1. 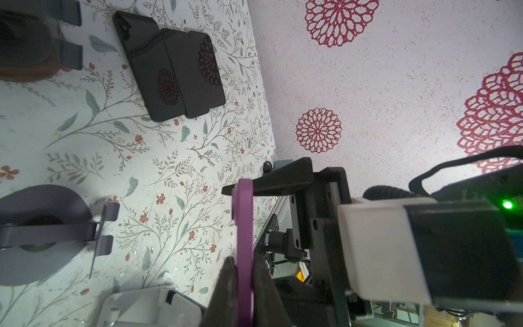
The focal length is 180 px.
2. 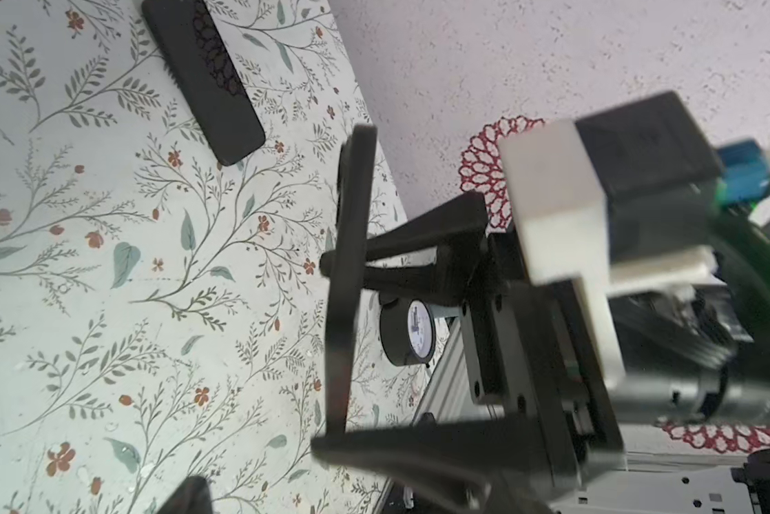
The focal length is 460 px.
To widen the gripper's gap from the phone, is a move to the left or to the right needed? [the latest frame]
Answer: right
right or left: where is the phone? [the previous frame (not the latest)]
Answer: left
